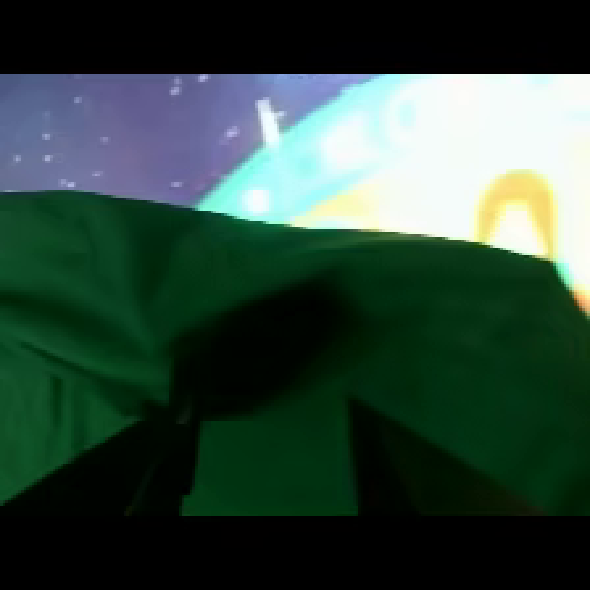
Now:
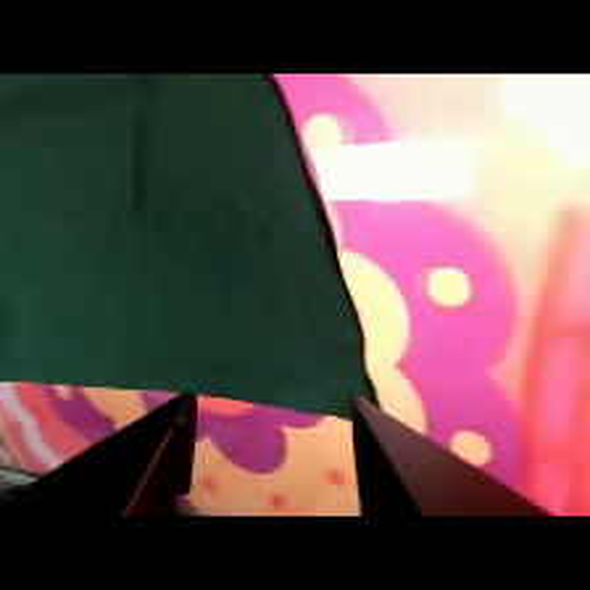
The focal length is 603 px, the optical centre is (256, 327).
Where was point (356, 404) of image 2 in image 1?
on the gripper
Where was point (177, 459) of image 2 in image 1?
on the gripper
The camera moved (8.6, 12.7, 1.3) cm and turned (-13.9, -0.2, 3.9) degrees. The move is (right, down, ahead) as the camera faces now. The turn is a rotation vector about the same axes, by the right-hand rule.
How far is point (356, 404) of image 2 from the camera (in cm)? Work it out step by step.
Same point in image 1: it moves with the camera, so can't triangulate
Depth by eye: about 18.7 cm
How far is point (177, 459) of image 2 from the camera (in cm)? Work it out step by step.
Same point in image 1: it moves with the camera, so can't triangulate
Depth by eye: about 17.3 cm
